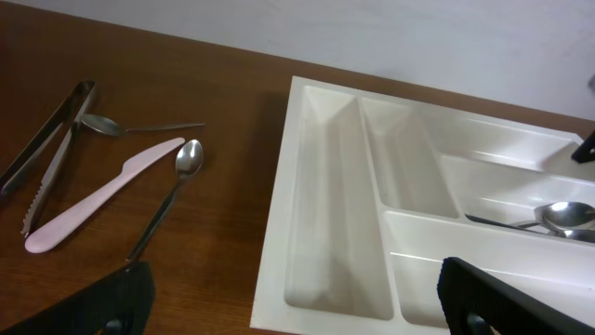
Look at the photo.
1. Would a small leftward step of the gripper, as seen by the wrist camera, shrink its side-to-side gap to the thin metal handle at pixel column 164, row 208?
Yes
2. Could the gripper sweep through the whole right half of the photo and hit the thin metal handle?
No
